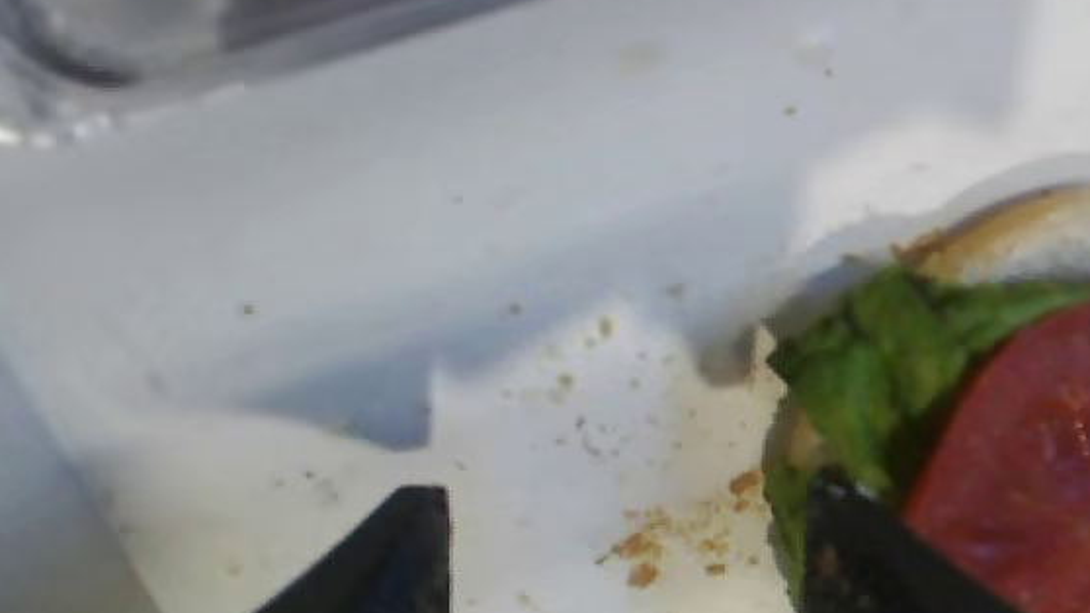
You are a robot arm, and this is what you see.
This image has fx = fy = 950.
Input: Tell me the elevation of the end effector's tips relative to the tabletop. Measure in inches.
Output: 1.3
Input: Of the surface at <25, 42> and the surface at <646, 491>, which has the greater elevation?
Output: surface at <25, 42>
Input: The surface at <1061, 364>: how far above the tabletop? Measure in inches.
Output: 0.9
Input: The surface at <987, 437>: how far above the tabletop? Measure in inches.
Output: 1.0
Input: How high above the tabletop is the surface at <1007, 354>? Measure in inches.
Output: 0.9
